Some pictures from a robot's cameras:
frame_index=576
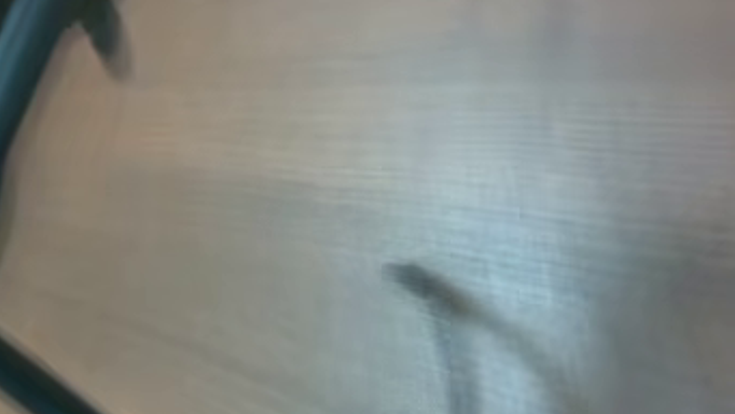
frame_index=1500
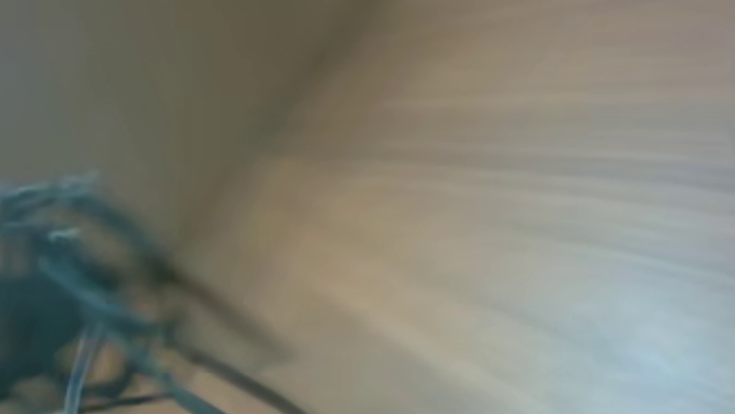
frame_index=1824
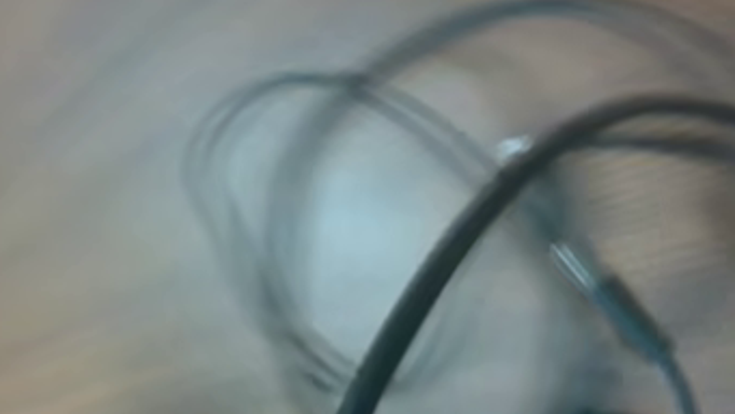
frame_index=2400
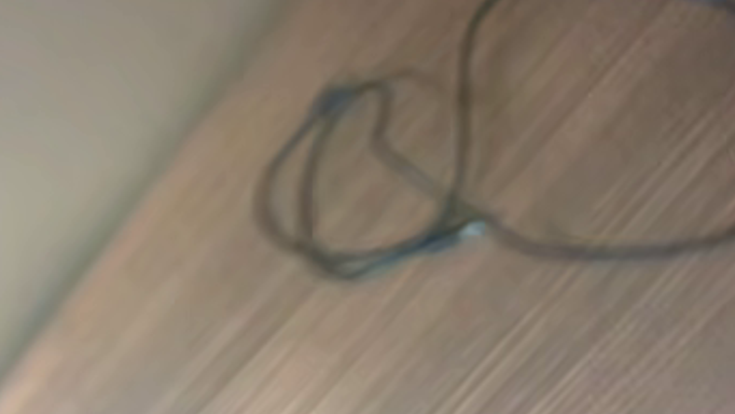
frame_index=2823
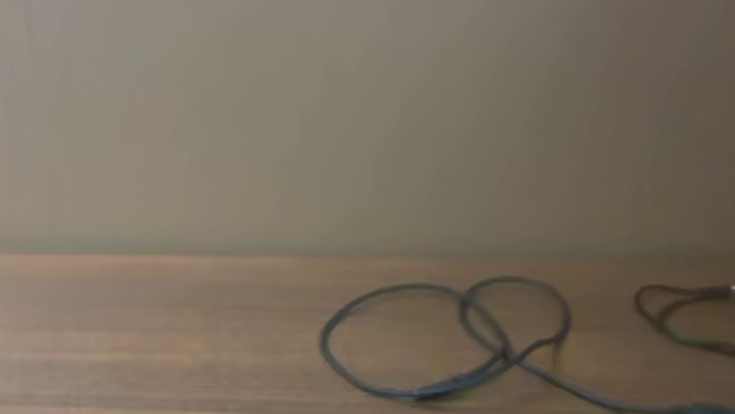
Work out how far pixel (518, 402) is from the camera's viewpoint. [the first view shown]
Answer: Around 197 mm
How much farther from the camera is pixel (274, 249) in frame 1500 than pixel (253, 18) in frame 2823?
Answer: 108 mm
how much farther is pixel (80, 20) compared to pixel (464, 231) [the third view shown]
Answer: Around 111 mm
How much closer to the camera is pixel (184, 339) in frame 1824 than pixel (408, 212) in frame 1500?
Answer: 220 mm
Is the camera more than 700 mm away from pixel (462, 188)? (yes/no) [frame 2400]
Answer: No
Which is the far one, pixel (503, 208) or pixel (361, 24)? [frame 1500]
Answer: Pixel (361, 24)
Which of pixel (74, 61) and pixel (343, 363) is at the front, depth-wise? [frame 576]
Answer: Pixel (343, 363)
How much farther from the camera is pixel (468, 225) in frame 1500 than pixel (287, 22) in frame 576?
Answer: 139 mm
